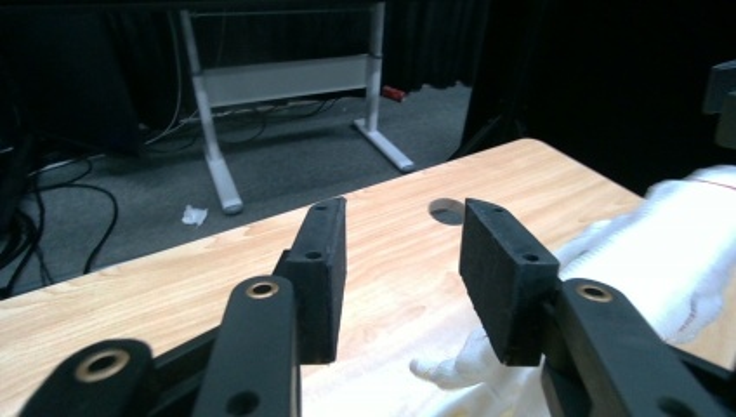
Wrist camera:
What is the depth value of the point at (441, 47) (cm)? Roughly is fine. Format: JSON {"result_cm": 228}
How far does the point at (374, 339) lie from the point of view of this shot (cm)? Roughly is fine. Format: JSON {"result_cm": 31}
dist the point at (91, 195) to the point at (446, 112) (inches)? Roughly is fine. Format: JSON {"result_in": 70}
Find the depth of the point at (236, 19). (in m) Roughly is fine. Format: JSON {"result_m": 1.64}
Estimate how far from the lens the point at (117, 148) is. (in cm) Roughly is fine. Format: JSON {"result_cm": 135}
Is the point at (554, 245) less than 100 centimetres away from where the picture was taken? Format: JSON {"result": true}
